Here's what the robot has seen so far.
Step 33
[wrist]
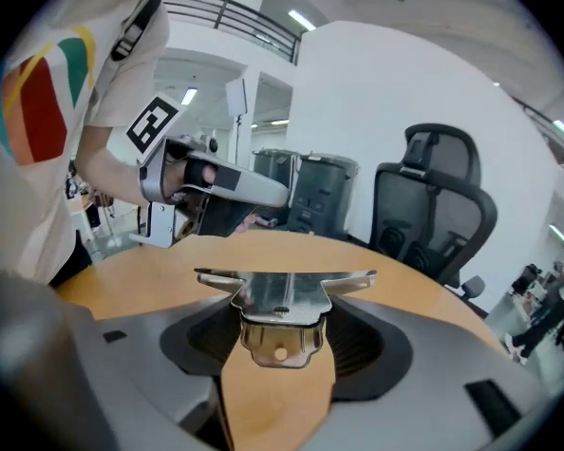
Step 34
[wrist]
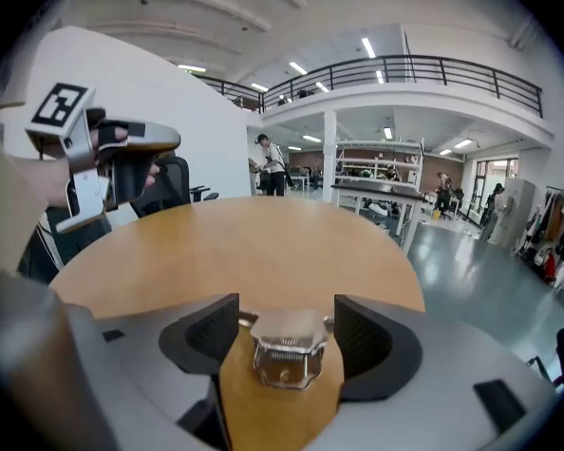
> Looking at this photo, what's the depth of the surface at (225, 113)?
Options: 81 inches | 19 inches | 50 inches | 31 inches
81 inches
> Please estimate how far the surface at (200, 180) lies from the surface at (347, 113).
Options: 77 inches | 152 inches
152 inches
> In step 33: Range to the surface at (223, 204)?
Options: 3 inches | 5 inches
5 inches
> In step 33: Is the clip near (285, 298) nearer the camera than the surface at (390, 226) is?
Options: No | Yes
Yes
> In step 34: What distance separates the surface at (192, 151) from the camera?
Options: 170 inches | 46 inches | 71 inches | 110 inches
71 inches
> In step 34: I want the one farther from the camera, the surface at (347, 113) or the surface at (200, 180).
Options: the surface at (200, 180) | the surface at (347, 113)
the surface at (347, 113)
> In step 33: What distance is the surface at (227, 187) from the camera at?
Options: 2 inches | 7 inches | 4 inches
4 inches
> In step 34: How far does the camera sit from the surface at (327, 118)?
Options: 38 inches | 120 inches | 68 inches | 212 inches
120 inches
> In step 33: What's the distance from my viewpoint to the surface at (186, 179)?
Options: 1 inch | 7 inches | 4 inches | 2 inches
4 inches
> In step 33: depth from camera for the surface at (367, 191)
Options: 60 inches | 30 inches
60 inches
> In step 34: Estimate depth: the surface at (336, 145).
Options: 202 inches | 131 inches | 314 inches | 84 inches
131 inches
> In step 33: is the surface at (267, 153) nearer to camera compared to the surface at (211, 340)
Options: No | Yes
No
